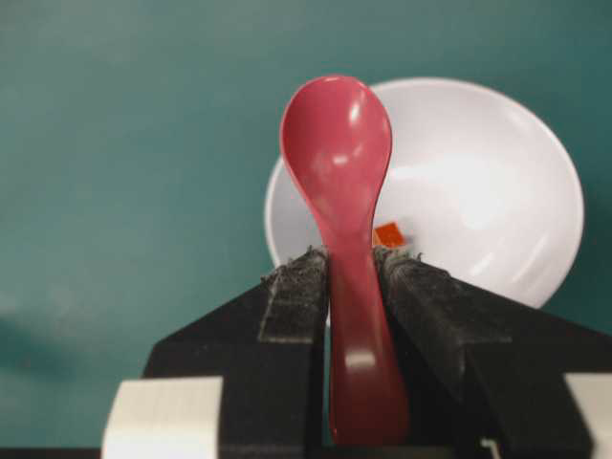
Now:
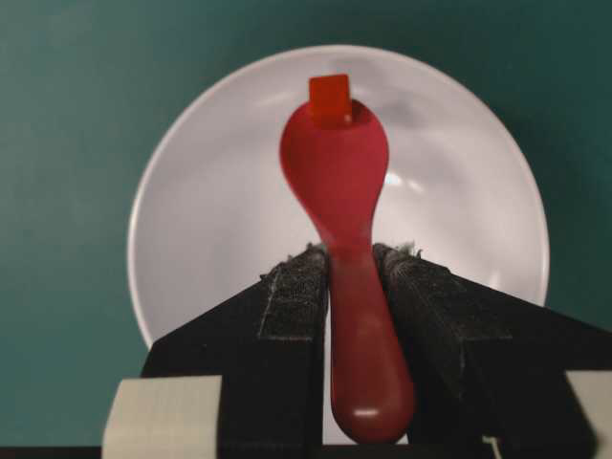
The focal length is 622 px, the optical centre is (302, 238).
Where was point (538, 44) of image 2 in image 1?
[563, 119]
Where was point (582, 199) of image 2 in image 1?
[604, 221]
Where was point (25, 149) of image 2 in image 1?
[170, 172]
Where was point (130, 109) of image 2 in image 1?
[255, 149]
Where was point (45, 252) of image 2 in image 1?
[172, 244]
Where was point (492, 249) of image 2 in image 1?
[536, 221]
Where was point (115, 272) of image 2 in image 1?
[226, 260]
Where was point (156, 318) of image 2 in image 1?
[278, 242]
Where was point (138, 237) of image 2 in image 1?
[273, 183]
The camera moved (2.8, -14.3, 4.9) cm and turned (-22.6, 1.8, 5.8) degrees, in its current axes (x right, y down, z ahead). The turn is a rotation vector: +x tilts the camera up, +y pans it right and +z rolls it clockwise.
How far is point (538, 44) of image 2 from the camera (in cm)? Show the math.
Match in image 1: (563, 119)
Lens distortion: small
With the camera's turn undone = (563, 119) rotated by (22.6, -1.8, -5.8) degrees = (557, -200)
Disparity in y = -200 - 44 = -244 px
Pixels from centre = -200 - 238 = -438 px
Depth = (focal length * move down - pixels from centre * move ahead) / disparity = (622 * (-14.3) - (-438) * 4.9) / (-244) = (-8894.6 - (-2146.2)) / (-244) = -6748.4 / (-244) = 27.7 cm
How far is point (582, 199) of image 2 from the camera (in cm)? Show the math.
Match in image 1: (604, 221)
Lens distortion: small
With the camera's turn undone = (604, 221) rotated by (22.6, -1.8, -5.8) degrees = (594, -72)
Disparity in y = -72 - 199 = -271 px
Pixels from centre = -72 - 238 = -310 px
Depth = (focal length * move down - pixels from centre * move ahead) / disparity = (622 * (-14.3) - (-310) * 4.9) / (-271) = (-8894.6 - (-1519)) / (-271) = -7375.6 / (-271) = 27.2 cm
